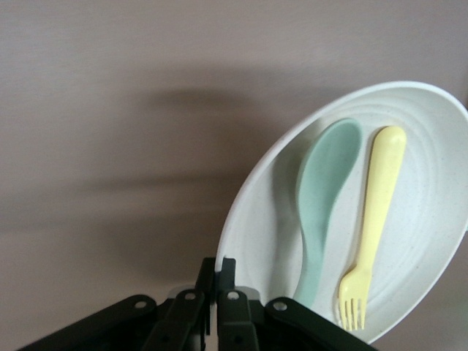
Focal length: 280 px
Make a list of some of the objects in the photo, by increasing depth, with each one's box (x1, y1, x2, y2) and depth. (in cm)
1. green spoon: [294, 118, 362, 308], 16.5 cm
2. yellow fork: [339, 126, 407, 331], 18.1 cm

